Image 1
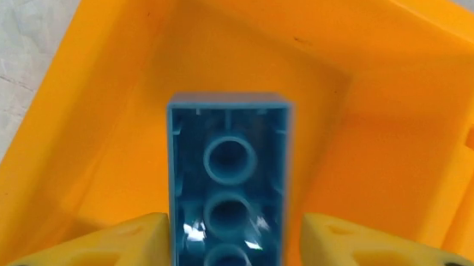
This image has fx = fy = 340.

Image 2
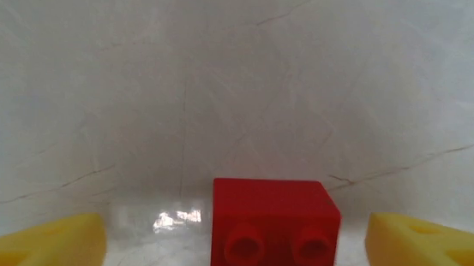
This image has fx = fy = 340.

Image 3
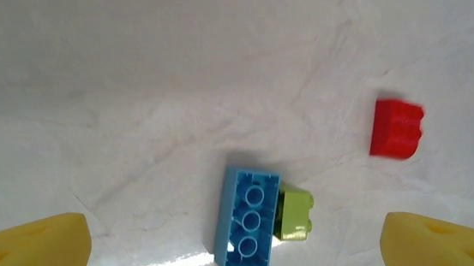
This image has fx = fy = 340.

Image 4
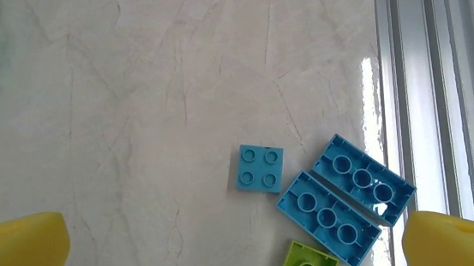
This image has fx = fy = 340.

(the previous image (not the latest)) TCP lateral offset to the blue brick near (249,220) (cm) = 1.1 to the right
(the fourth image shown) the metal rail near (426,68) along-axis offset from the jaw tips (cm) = 19.0
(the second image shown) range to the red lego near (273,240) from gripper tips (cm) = 1.5
